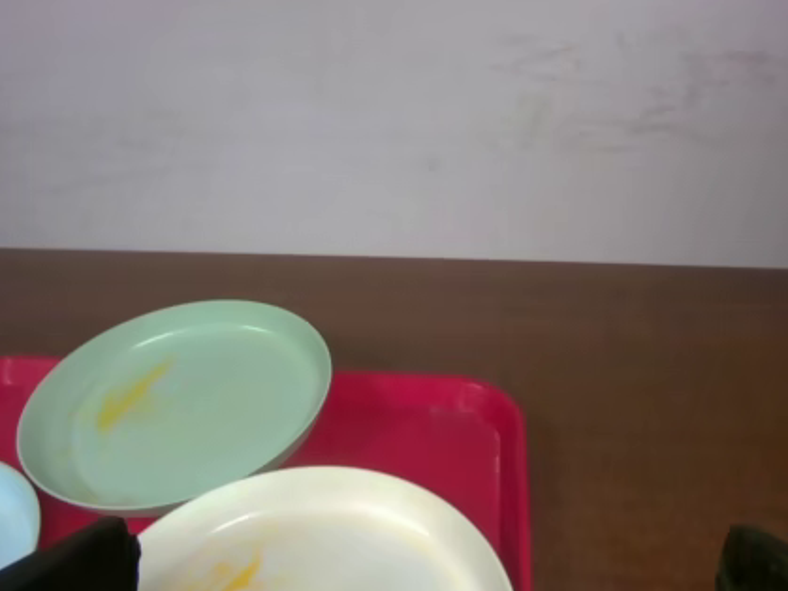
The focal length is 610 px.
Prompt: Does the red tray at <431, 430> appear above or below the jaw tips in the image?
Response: above

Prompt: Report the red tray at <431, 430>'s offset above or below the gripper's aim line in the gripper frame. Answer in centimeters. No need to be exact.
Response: 15 cm down

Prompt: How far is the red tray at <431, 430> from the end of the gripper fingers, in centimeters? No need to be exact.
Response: approximately 30 cm

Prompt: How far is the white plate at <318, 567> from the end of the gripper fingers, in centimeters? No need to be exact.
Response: approximately 22 cm

